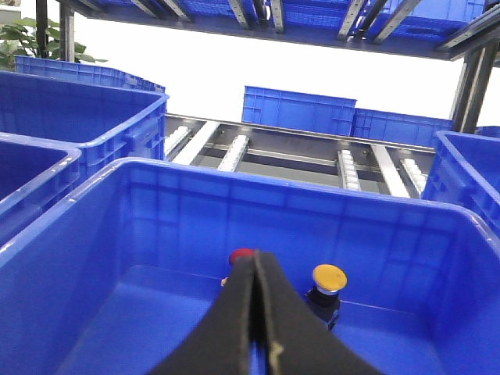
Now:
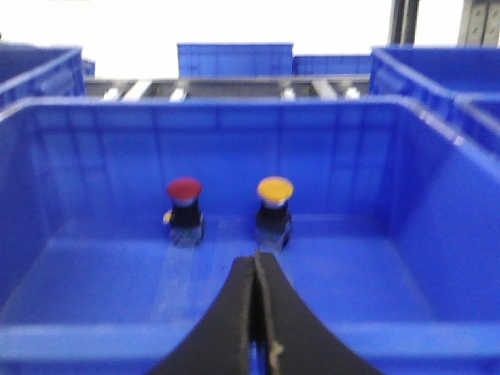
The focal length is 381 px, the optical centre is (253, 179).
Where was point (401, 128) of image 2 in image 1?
[461, 239]
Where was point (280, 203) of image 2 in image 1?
[333, 292]
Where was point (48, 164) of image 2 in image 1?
[131, 213]
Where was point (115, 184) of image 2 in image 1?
[183, 239]
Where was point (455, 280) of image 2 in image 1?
out of view
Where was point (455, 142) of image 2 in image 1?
out of view
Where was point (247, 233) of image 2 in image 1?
hidden
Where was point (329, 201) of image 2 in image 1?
[378, 290]
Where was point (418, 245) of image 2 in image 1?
[463, 360]
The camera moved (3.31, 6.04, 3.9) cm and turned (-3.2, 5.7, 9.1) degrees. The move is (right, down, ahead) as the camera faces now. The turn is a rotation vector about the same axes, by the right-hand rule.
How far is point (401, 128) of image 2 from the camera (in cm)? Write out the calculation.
Same point in image 1: (461, 239)
Lens distortion: small
Without the rotation = (461, 239) rotated by (3.2, -5.7, -9.1) degrees = (418, 186)
Disparity in y = 186 - 128 = 58 px
Pixels from centre = 186 - 179 = 7 px
Depth = (focal length * move down - pixels from centre * move ahead) / disparity = (381 * 6.04 - 7 * 3.9) / 58 = (2301.24 - 27.3) / 58 = 2273.94 / 58 = 39.2 cm
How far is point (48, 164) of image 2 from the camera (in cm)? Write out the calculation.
Same point in image 1: (131, 213)
Lens distortion: small
Without the rotation = (131, 213) rotated by (3.2, -5.7, -9.1) degrees = (94, 215)
Disparity in y = 215 - 164 = 51 px
Pixels from centre = 215 - 179 = 36 px
Depth = (focal length * move down - pixels from centre * move ahead) / disparity = (381 * 6.04 - 36 * 3.9) / 51 = (2301.24 - 140.4) / 51 = 2160.84 / 51 = 42.4 cm
